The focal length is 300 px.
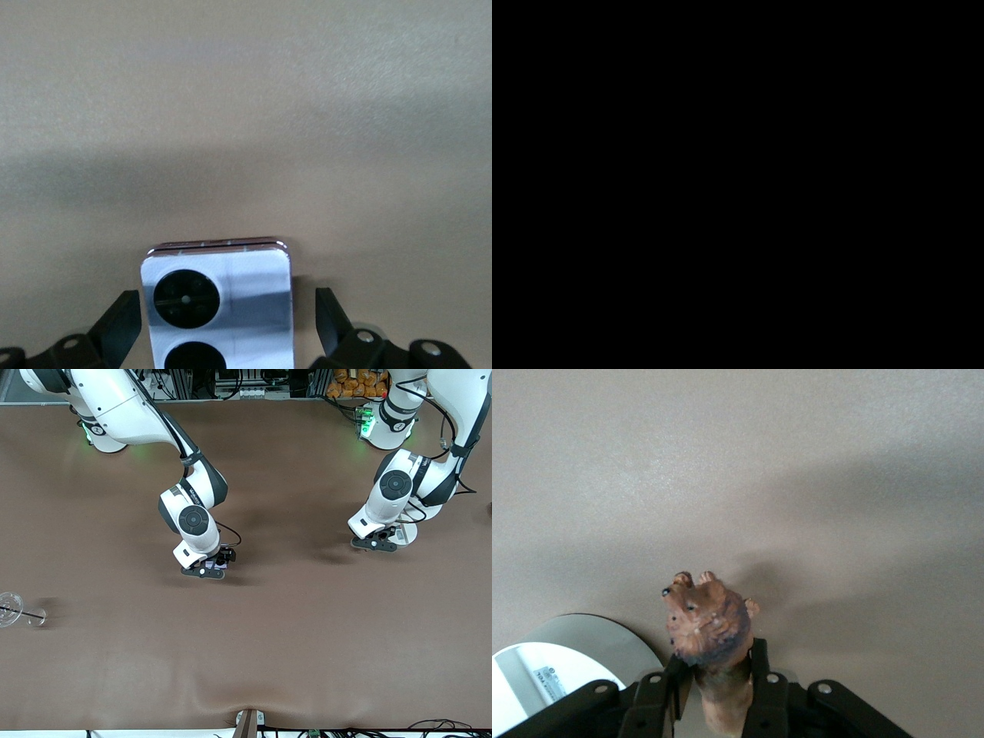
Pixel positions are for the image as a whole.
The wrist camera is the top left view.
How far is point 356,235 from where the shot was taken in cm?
15.9

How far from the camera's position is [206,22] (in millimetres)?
139

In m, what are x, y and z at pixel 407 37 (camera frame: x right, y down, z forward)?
(0.076, -0.070, 0.140)

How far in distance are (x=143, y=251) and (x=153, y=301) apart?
30 millimetres

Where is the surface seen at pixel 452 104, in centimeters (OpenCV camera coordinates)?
(10.2, -4.0, 14.6)

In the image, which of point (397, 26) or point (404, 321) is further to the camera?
point (404, 321)

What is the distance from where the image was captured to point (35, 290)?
6.53 inches

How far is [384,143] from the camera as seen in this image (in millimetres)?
150

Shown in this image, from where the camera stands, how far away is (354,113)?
0.483ft

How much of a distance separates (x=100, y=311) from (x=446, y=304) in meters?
0.197

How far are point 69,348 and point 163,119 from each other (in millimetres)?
102

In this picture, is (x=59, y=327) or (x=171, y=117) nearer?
(x=171, y=117)

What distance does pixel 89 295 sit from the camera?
16.6 cm

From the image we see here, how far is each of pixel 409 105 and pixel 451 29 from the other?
3.9 cm

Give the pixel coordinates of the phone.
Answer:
[219,307]

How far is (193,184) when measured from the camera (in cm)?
15.4

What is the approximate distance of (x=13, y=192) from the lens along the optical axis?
155mm
